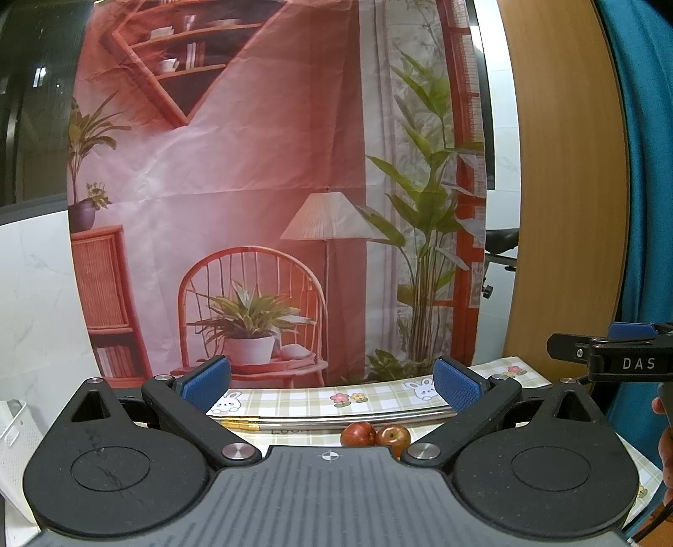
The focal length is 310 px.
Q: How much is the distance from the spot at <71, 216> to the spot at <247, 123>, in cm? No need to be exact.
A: 59 cm
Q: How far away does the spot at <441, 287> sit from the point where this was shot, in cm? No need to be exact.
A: 88 cm
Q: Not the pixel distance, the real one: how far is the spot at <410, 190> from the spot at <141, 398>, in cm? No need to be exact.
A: 81 cm
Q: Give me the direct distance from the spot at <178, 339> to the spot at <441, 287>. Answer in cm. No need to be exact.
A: 77 cm
